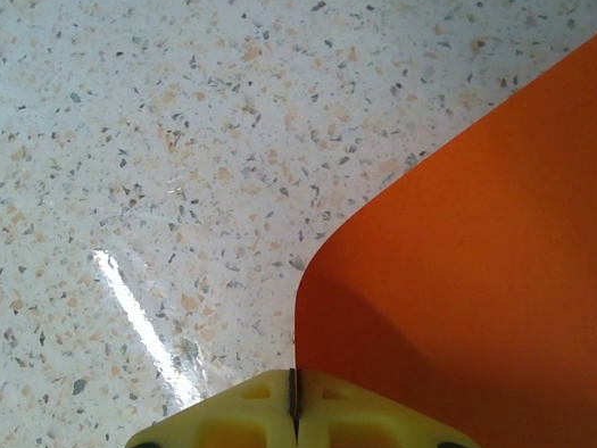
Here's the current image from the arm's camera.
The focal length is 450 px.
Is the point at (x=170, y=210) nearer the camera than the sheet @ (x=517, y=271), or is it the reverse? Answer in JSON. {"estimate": "sheet @ (x=517, y=271)"}
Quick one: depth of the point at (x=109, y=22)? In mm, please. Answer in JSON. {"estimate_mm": 145}
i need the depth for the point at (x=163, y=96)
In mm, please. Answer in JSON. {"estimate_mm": 138}
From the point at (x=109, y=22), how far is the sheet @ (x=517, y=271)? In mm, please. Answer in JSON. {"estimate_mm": 144}
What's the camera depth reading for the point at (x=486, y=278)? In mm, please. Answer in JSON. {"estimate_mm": 106}
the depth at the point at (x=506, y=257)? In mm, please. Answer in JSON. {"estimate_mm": 105}
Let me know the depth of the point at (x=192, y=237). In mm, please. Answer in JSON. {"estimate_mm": 129}
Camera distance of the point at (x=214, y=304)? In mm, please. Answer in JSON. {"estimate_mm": 124}
